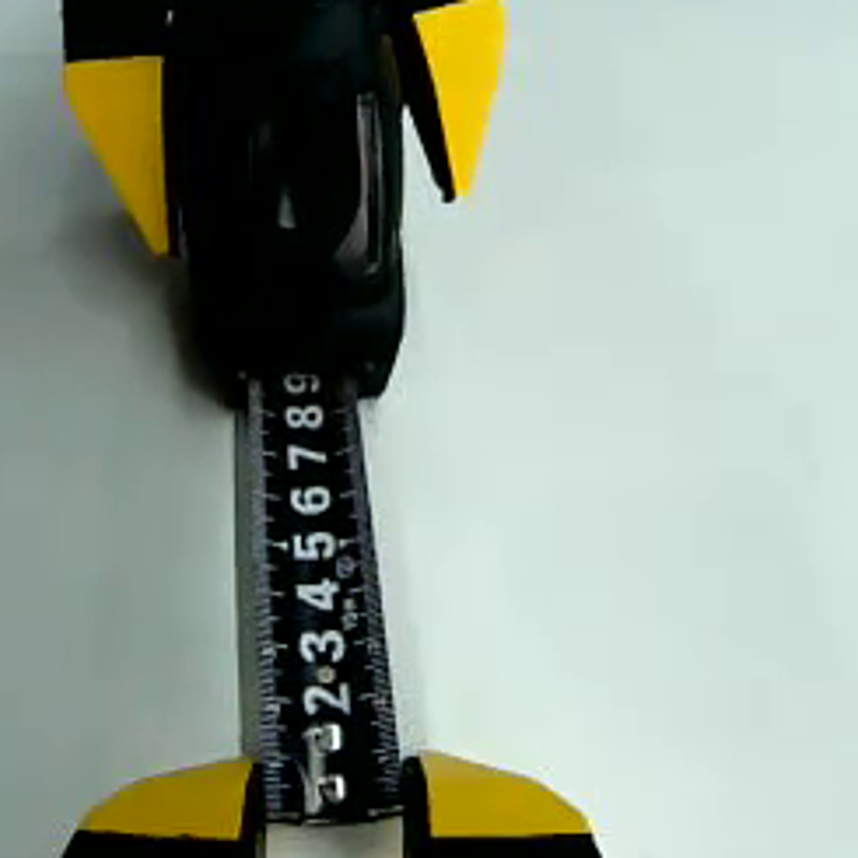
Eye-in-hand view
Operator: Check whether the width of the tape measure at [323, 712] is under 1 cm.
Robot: nope
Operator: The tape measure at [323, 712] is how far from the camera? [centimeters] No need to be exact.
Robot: 11 cm
